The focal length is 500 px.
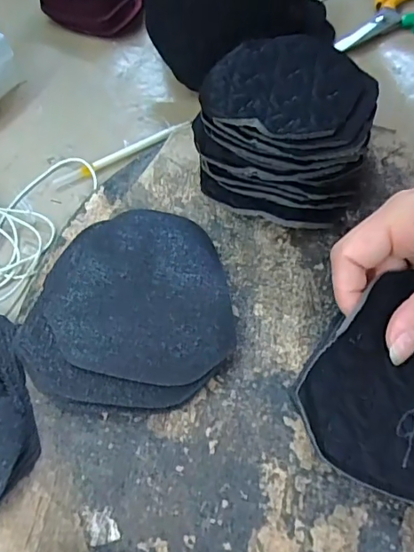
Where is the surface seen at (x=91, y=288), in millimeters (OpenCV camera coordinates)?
(-62, 7, 267)

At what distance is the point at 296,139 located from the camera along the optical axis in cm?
26.8

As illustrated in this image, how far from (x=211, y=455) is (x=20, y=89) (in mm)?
304

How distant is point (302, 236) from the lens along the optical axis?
305mm

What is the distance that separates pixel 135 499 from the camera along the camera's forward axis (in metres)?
0.23

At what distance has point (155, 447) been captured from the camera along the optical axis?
241mm

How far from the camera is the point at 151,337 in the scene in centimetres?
25.7

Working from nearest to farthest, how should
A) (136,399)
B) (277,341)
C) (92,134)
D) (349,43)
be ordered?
(136,399) < (277,341) < (92,134) < (349,43)

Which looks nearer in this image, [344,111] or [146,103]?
[344,111]

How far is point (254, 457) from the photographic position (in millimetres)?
241

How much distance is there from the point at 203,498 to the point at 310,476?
51mm

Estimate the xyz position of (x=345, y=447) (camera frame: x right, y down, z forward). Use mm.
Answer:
(64, 79, 238)

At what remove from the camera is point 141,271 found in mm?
273

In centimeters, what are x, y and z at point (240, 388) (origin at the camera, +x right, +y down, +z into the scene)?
(1.7, 5.7, 25.8)

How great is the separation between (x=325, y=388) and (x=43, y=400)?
0.14 m

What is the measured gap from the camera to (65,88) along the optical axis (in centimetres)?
37.7

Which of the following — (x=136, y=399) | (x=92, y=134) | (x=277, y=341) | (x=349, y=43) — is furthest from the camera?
(x=349, y=43)

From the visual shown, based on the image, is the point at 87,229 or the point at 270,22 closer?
the point at 87,229

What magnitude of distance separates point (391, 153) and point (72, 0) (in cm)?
27.9

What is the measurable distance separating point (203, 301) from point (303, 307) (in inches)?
2.28

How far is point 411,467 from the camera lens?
0.24 metres

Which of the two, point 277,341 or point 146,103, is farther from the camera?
point 146,103

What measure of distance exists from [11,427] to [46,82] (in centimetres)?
26.8
